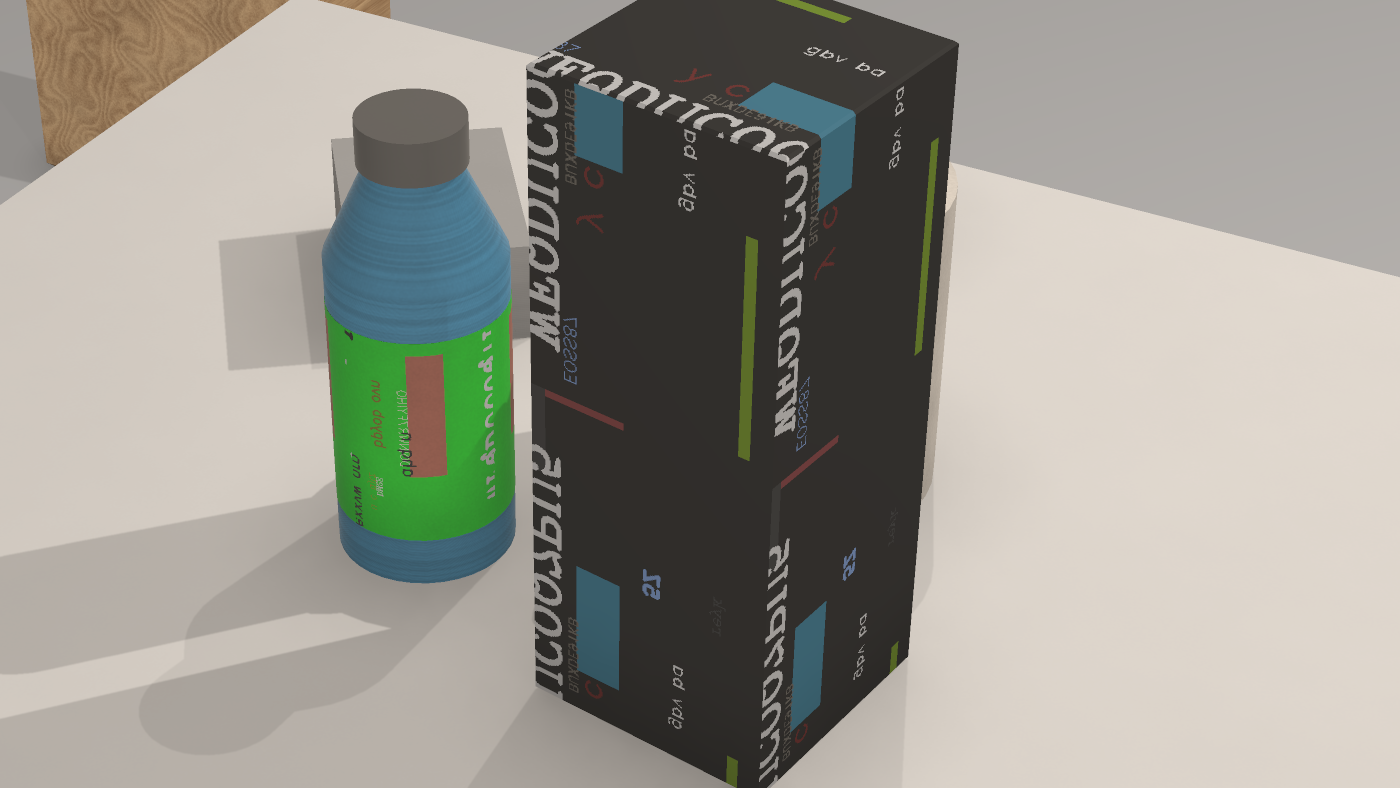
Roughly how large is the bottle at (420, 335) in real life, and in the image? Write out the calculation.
Real size ≈ 14.0 cm
Opposite edges: (406, 89), (435, 582)
Apparent size = √((435 − 406)² + (582 − 89)²) = 494 px
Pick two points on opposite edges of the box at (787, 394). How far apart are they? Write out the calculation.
Real size ≈ 10.0 cm
Opposite edges: (531, 394), (929, 394)
Apparent size = 929 − 531 = 398 px
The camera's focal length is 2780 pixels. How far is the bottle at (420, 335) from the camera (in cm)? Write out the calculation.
Distance from the camera = focal length × real size / apparent size = 2780 × 14.0 / 494 = 78.8 cm
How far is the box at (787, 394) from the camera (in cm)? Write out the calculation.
Distance from the camera = focal length × real size / apparent size = 2780 × 10.0 / 398 = 69.8 cm
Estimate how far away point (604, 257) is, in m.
0.646
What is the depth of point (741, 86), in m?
0.625
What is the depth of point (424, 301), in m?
0.722
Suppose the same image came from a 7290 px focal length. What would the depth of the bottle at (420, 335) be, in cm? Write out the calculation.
Distance from the camera = focal length × real size / apparent size = 7290 × 14.0 / 494 = 206.6 cm
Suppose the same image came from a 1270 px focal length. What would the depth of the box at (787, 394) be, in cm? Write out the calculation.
Distance from the camera = focal length × real size / apparent size = 1270 × 10.0 / 398 = 31.9 cm
